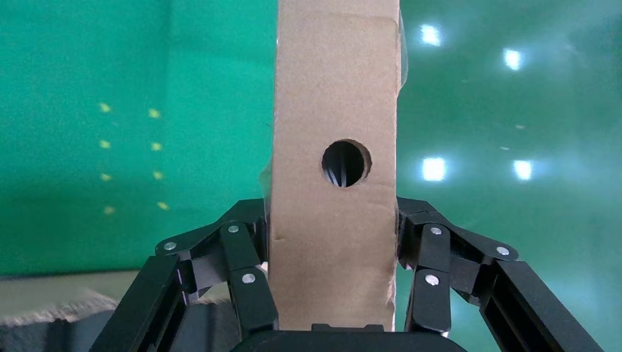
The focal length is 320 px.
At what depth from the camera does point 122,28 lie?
0.521 m

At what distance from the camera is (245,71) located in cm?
59.1

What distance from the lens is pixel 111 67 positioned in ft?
1.674

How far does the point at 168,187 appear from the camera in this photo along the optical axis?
1.700 ft

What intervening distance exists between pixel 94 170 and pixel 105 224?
0.085 m

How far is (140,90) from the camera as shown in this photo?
0.523 metres

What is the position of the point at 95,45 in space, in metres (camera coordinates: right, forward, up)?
(-0.347, 0.506, 0.214)

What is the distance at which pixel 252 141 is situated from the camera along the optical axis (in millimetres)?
575

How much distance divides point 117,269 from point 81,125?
0.227 metres

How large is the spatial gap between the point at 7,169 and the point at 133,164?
158mm

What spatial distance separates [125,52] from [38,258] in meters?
0.338

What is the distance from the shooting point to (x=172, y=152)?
530 mm

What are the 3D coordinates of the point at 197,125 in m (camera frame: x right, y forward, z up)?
(-0.199, 0.549, 0.094)

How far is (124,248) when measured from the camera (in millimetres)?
485

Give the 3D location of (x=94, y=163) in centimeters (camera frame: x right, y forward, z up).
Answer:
(-33.5, 48.6, 2.5)

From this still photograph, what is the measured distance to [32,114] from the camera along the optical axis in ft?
1.524

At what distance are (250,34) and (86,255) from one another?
1.526 feet

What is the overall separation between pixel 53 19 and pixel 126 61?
113mm
